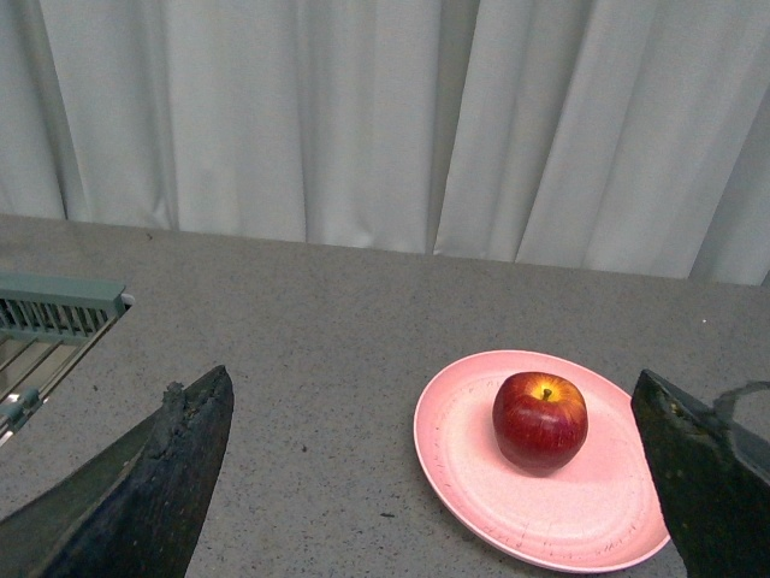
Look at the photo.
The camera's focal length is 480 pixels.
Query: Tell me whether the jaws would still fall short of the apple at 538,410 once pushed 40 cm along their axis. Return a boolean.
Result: False
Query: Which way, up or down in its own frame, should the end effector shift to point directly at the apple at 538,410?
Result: Down
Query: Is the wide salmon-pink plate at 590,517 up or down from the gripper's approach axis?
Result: Down
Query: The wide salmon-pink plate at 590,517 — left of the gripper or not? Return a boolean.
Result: False
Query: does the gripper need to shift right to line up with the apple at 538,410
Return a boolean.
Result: True
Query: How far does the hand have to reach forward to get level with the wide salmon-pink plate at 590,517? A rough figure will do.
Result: 16 cm
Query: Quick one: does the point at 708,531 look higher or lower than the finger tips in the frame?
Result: Lower
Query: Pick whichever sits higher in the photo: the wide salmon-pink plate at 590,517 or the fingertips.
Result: The fingertips
